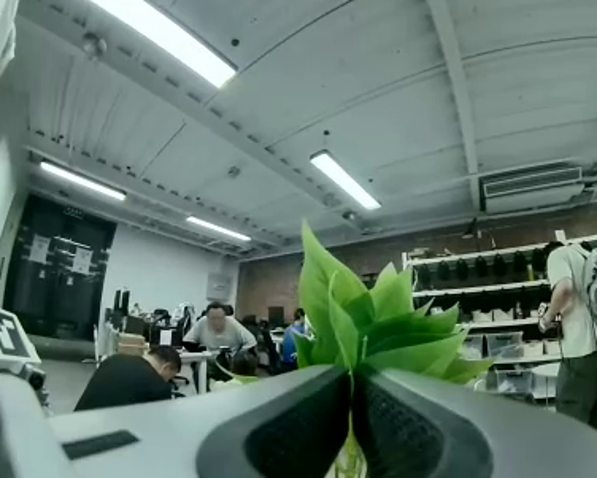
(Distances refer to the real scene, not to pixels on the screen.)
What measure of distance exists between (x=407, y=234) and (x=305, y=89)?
106.11 inches

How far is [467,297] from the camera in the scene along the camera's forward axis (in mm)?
2300

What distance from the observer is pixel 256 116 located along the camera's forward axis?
2.24 metres

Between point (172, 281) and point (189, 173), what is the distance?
2.74 m

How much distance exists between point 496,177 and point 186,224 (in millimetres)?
5153

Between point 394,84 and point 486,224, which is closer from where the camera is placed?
point 394,84

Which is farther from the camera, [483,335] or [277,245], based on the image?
[277,245]

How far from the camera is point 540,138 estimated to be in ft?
5.31

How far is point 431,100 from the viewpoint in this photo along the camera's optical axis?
67.18 inches

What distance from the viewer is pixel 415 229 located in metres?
3.50

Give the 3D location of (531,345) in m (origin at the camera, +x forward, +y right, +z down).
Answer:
(1.649, 2.406, 1.153)

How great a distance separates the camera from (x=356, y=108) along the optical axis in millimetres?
1981

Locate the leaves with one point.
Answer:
(369, 316)

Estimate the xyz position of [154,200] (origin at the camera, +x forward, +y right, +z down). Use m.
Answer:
(3.701, -2.277, -0.598)

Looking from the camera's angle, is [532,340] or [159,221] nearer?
[532,340]

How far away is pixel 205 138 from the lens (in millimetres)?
2598

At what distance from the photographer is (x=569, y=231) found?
190.4cm

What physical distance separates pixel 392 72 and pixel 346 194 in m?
2.05
